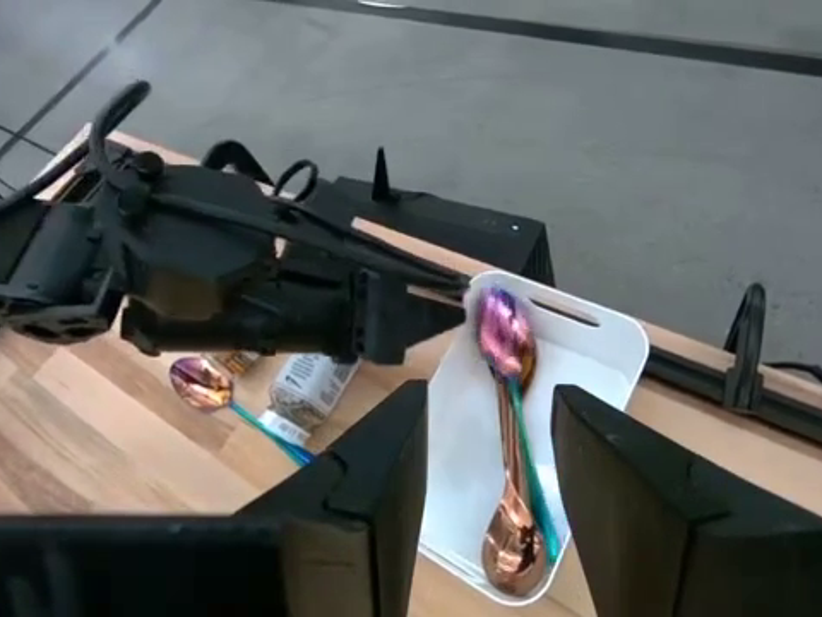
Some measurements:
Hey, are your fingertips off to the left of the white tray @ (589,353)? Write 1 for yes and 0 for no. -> 1
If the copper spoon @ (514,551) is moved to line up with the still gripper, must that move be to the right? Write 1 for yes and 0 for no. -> 0
